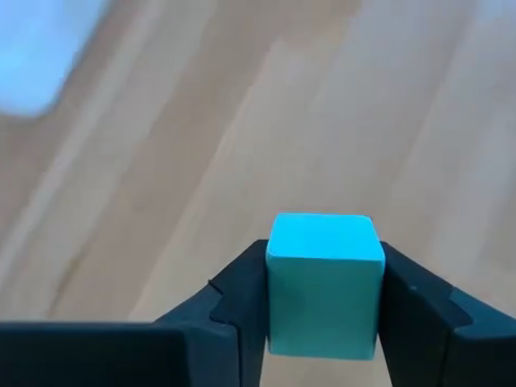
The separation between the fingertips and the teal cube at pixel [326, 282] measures 2 centimeters.
